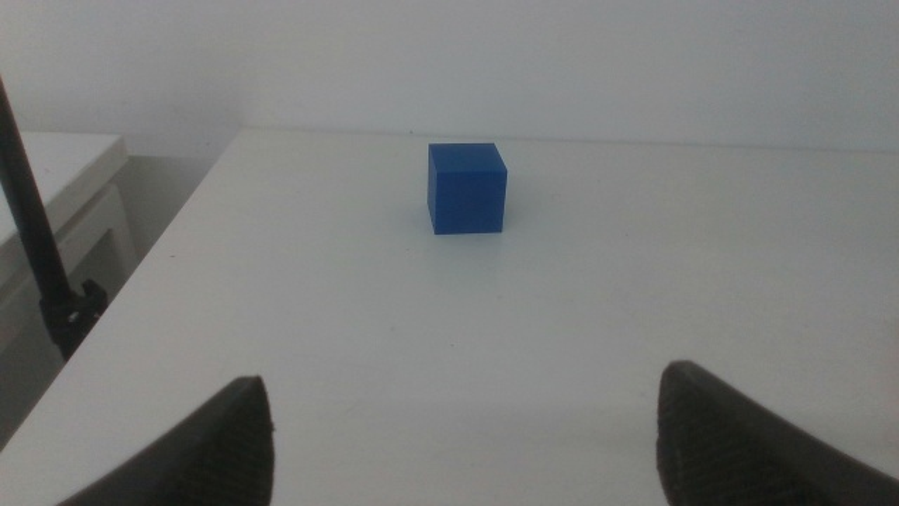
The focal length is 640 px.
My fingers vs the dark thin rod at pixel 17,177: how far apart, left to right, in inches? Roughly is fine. 11 inches left
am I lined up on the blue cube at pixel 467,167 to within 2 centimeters no
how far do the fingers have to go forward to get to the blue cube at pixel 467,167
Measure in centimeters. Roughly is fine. 34 centimeters
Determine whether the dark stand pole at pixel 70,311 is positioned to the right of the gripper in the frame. no
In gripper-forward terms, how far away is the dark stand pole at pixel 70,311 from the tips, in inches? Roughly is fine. 13 inches
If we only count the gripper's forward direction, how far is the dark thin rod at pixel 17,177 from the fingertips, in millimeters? 306 millimeters
